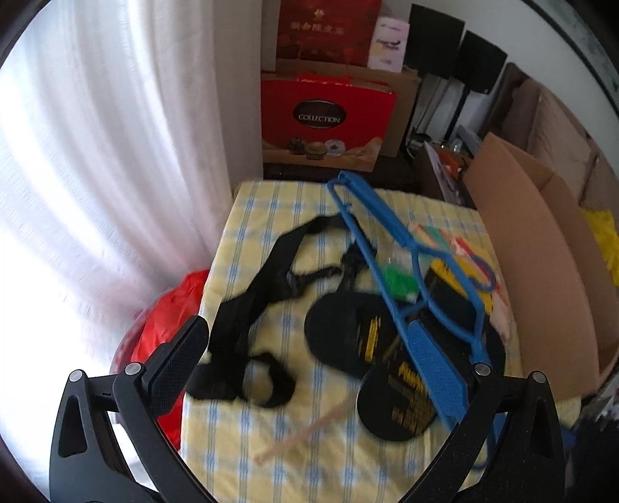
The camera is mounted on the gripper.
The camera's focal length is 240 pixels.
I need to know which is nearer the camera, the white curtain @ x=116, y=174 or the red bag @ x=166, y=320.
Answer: The white curtain, by the look of it.
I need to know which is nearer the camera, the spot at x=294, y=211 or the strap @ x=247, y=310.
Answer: The strap @ x=247, y=310, by the look of it.
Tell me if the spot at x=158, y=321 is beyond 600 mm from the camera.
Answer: No
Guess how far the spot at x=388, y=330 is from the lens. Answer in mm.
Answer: I'd estimate 180 mm.
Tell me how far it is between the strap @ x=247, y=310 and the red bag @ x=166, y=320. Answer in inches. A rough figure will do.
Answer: The distance is about 8 in.
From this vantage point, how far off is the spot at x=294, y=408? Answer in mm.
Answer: Depth: 165 mm.
